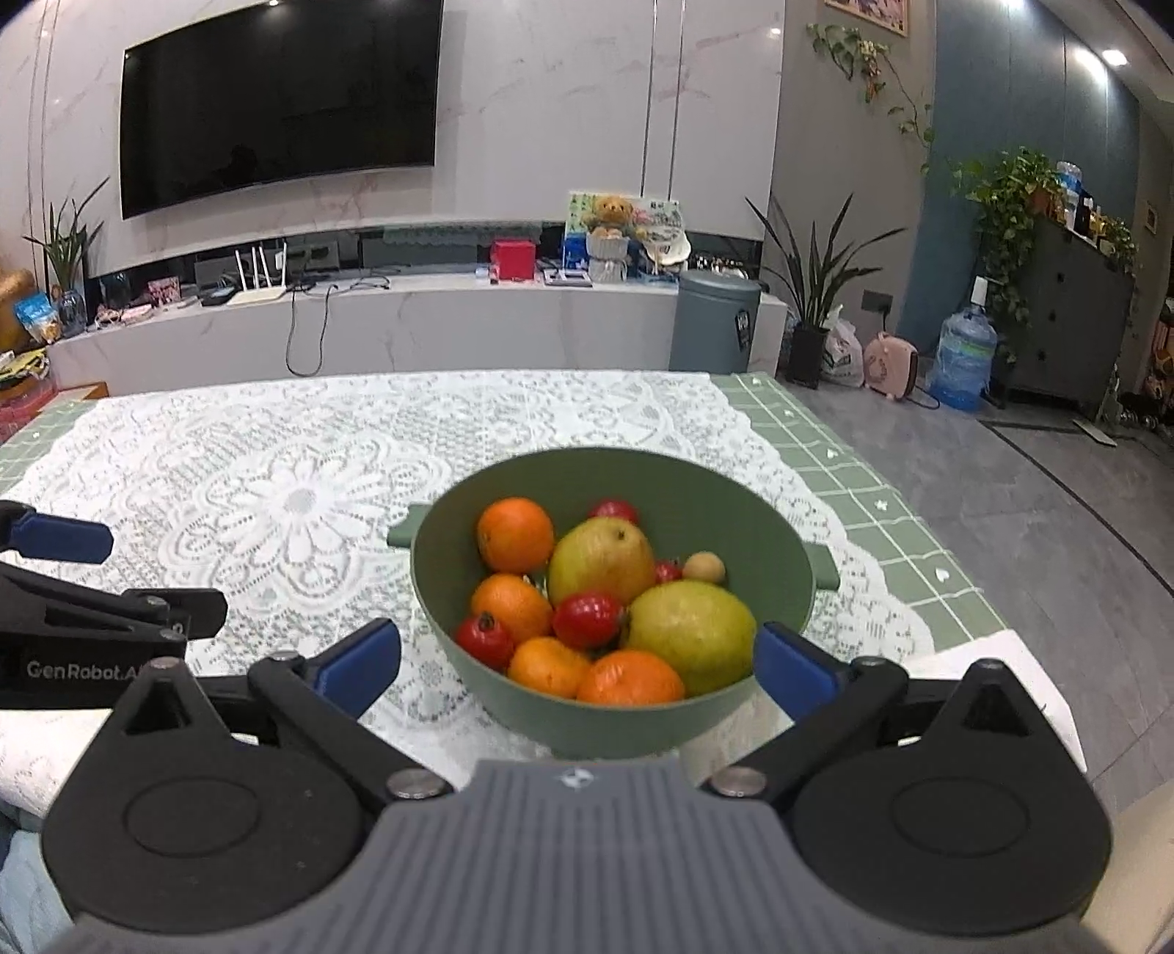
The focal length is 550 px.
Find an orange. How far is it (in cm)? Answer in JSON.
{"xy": [629, 679], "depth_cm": 22.2}
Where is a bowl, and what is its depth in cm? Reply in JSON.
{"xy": [624, 723], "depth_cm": 19.0}
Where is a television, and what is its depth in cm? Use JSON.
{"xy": [279, 103], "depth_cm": 123.8}
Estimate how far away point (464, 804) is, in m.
0.052
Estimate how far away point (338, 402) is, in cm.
57.9
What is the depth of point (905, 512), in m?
0.451
